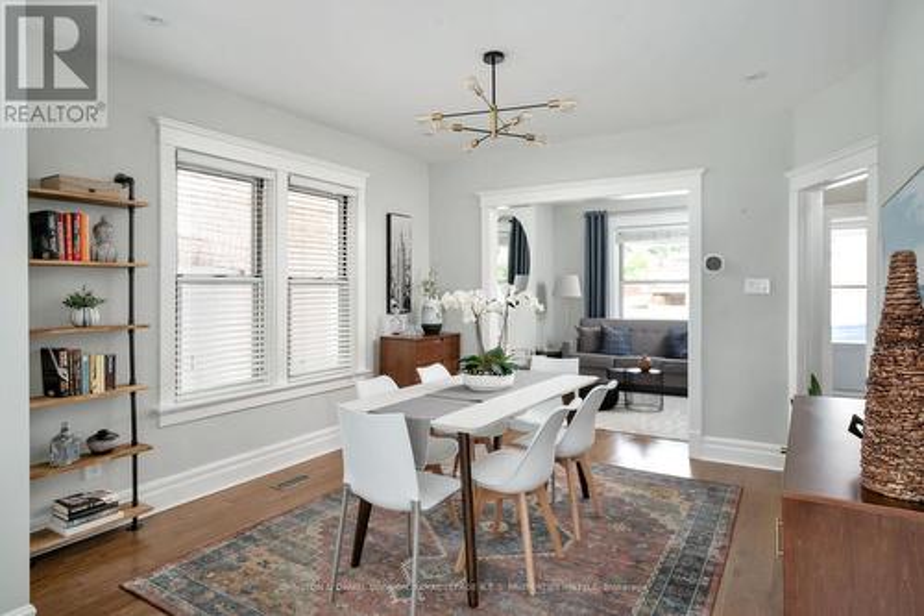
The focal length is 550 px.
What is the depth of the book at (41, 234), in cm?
275.0
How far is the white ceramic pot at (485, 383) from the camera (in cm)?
317.8
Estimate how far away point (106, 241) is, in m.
3.018
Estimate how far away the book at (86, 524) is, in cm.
281.4
